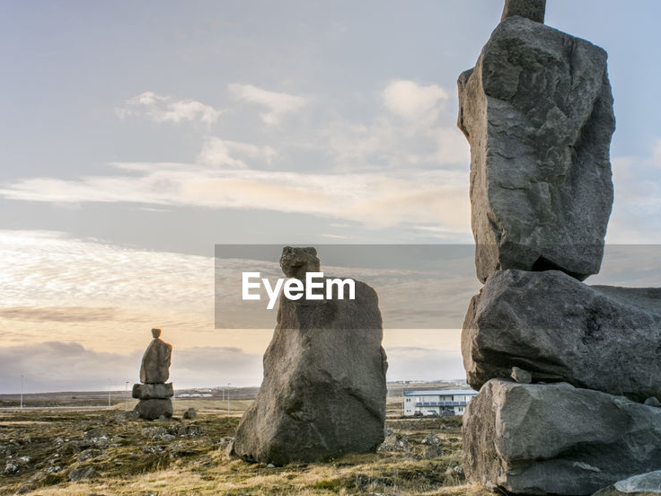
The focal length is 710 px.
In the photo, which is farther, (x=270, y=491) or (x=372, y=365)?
(x=372, y=365)

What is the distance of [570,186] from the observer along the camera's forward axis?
13976 millimetres

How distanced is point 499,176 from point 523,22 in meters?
3.31

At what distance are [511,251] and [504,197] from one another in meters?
1.05

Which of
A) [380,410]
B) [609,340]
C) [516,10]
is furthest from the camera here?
[380,410]

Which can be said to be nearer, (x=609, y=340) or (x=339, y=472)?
(x=609, y=340)

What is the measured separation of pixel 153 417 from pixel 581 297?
3417 centimetres

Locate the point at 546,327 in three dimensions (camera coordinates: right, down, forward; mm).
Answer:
(3814, 1401, 12149)

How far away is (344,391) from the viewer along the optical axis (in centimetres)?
2034

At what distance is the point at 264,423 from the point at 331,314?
3.76 m

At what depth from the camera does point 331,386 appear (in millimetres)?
20140

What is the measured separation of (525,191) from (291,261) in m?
10.3

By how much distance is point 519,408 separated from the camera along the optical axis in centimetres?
1126

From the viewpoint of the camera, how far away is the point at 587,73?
1420cm

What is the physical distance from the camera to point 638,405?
11.9 meters

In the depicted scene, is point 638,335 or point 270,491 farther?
point 270,491

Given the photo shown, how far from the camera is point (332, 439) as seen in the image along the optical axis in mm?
20210

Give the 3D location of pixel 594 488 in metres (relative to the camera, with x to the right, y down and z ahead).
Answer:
(4.38, 3.99, 11.25)

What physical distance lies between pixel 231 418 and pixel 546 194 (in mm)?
38757

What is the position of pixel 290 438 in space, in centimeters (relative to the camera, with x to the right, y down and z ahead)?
(-111, 541, 1989)

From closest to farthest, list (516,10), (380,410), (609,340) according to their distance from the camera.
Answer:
(609,340)
(516,10)
(380,410)

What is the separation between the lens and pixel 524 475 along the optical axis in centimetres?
1122

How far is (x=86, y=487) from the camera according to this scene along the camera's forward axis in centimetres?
1832
